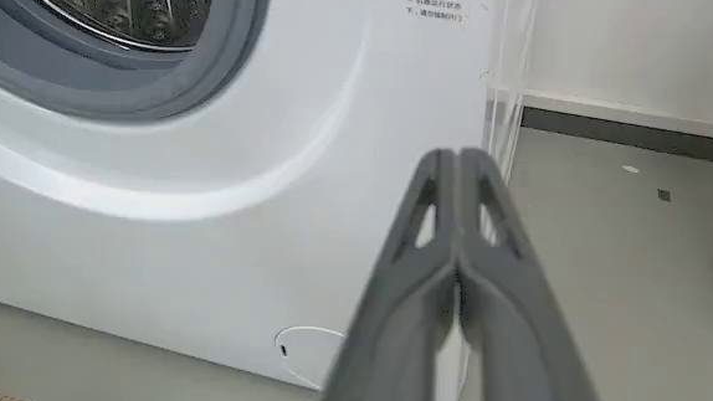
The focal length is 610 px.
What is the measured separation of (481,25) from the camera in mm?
299

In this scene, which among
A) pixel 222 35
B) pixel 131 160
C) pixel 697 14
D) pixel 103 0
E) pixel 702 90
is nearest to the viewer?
pixel 222 35

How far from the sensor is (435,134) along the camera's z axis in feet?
1.170

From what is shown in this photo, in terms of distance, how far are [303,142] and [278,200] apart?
4.8cm

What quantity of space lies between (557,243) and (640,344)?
16.0cm

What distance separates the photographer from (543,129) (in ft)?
3.041

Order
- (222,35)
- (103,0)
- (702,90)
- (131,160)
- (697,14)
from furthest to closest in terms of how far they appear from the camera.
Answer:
1. (702,90)
2. (697,14)
3. (103,0)
4. (131,160)
5. (222,35)

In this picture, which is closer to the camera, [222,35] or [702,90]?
[222,35]

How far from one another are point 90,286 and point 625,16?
0.706 metres

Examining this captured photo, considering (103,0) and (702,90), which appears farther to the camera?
(702,90)

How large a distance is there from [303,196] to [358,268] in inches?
2.96

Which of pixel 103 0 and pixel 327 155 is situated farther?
pixel 103 0

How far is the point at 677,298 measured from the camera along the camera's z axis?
0.707 m

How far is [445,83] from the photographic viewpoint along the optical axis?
33.0 centimetres

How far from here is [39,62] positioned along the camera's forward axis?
503 mm

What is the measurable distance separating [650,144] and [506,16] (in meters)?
0.638

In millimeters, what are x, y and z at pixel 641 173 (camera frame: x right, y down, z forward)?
(418, -37, 853)

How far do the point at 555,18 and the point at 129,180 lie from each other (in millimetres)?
582

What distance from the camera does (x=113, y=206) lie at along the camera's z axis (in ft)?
1.748

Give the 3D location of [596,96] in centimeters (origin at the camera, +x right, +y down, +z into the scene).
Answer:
(35.4, -15.2, 85.7)

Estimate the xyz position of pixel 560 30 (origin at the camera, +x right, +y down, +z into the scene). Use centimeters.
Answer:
(28.5, -23.7, 81.1)

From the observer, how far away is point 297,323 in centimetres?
55.9

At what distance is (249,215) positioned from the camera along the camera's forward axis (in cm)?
47.0
